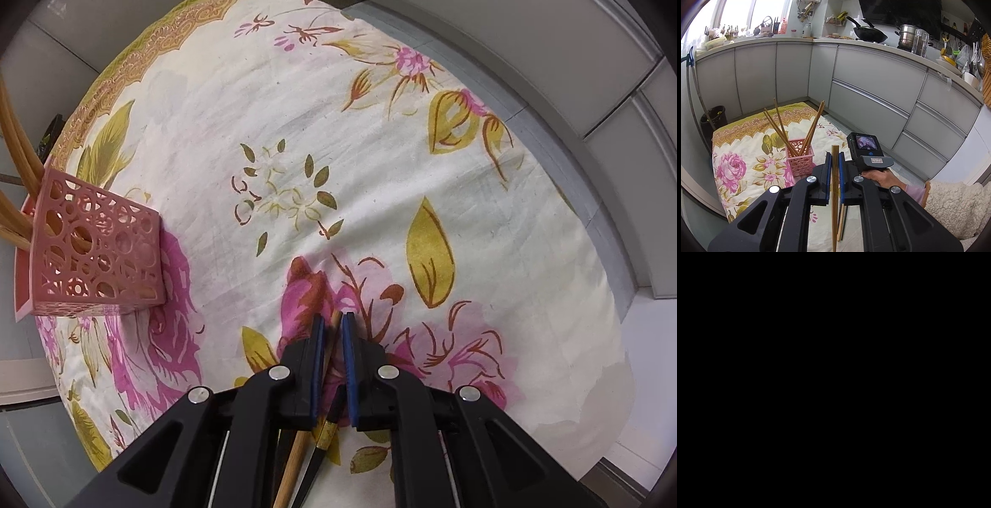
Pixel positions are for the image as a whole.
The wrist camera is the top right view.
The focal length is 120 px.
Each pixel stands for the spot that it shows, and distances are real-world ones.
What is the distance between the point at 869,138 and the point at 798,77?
113.8cm

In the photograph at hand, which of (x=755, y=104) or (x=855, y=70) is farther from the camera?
(x=755, y=104)

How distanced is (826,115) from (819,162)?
2.895 ft

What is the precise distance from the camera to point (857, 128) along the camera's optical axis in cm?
103.0

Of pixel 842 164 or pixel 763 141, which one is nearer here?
pixel 842 164

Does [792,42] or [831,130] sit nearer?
[831,130]

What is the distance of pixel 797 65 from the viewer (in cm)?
107.4

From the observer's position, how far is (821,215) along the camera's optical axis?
0.845 feet

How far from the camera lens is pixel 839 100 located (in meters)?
1.06

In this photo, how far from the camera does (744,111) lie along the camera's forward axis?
903 mm

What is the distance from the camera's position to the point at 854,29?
0.83m

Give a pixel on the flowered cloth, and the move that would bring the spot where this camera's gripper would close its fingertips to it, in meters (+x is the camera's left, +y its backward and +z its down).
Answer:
(745,159), offset (0.338, -0.207, 0.085)

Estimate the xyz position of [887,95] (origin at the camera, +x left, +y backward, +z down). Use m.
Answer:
(-0.342, -0.728, -0.211)

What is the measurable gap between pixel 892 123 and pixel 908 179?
451mm

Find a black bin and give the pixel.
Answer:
[715,118]

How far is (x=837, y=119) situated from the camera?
1.23m

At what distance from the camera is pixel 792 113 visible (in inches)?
24.53

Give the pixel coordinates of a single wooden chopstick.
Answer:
(835, 186)

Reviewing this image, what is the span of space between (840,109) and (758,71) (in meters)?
0.86

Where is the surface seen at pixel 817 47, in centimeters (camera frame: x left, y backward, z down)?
(18.9, -101.1, -79.8)

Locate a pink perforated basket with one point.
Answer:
(800, 159)
